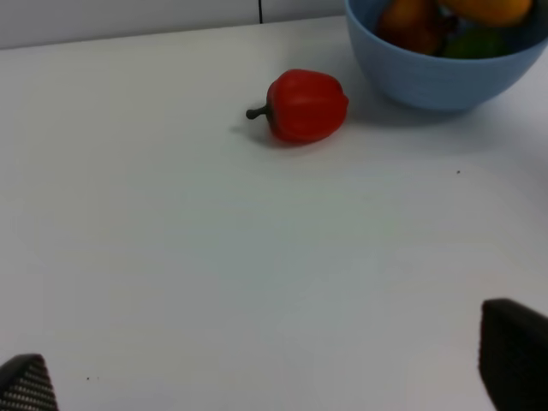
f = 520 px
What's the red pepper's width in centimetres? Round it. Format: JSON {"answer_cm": 7}
